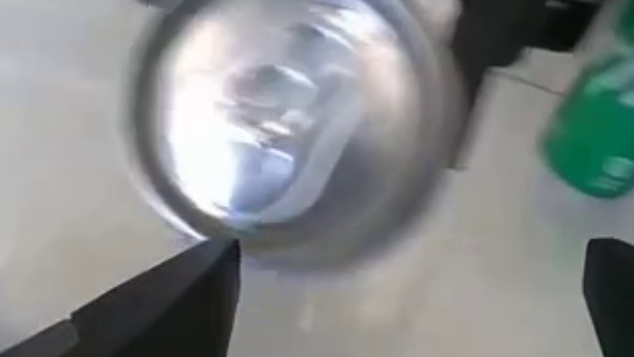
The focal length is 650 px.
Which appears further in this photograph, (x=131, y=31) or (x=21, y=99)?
(x=131, y=31)

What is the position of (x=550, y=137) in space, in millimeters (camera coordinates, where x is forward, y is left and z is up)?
(361, -133, 24)

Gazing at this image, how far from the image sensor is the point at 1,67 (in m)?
0.354

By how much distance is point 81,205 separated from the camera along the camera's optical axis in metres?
0.308

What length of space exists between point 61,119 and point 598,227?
29.1cm

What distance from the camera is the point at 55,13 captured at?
387 millimetres

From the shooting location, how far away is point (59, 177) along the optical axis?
12.43 inches

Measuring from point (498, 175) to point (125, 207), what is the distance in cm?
19.9

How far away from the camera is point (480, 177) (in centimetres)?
35.9

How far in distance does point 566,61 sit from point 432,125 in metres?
0.340

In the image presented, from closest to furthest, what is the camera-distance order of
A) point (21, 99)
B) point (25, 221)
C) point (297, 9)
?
1. point (297, 9)
2. point (25, 221)
3. point (21, 99)

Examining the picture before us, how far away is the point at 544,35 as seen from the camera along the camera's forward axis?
0.744 ft

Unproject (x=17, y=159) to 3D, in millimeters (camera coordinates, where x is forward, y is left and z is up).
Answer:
(319, 142, 9)

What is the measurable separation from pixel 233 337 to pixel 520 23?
0.173 metres

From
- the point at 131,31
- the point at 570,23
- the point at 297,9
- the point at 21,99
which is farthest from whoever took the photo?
the point at 131,31

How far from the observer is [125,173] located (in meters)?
0.323

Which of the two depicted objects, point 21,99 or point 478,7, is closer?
point 478,7

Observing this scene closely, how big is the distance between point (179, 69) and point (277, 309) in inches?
6.99

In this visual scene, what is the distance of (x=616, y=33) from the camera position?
0.981 feet

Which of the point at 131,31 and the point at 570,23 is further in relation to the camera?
the point at 131,31

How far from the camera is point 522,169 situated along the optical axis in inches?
14.54

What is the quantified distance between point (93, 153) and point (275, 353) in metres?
0.136

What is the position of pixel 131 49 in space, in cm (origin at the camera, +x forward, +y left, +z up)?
(38.0, 10.6, 7.5)
